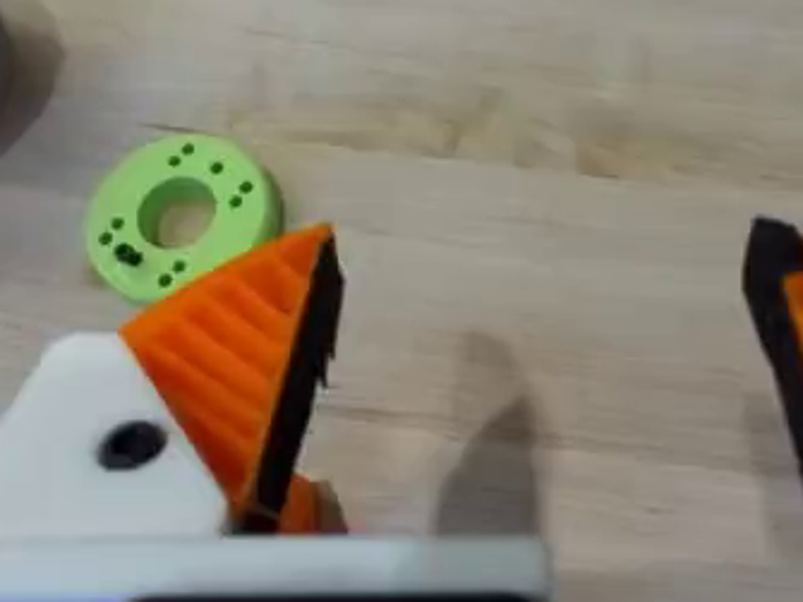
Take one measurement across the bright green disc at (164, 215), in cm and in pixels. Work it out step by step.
Actual size ≈ 8.6 cm
Edge pixels: (91, 255), (255, 166)
Size in the image = sqrt((255 - 91)^2 + (255 - 166)^2) = 187 px
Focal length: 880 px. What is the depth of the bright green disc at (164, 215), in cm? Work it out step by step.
Distance = focal length * actual size / size in the image = 880 * 8.6 / 187 = 40.5 cm
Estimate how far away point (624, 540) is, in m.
0.378
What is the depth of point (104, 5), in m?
0.494
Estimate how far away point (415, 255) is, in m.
0.432
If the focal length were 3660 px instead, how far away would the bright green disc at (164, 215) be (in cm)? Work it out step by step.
Distance = focal length * actual size / size in the image = 3660 * 8.6 / 187 = 168.3 cm
